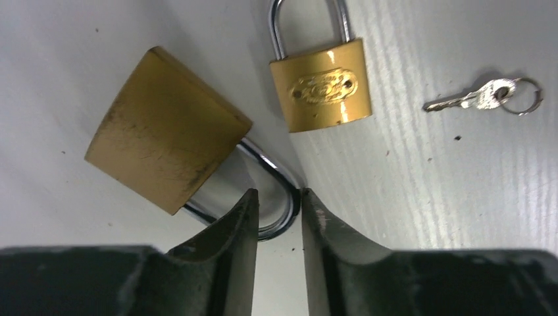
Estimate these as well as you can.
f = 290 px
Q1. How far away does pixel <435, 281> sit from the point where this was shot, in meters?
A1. 0.031m

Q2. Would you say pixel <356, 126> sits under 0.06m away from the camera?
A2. no

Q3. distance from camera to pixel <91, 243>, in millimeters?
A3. 179mm

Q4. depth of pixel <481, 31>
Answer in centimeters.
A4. 11.1cm

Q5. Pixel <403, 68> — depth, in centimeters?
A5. 11.9cm

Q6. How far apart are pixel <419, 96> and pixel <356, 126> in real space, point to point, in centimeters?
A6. 3.0cm

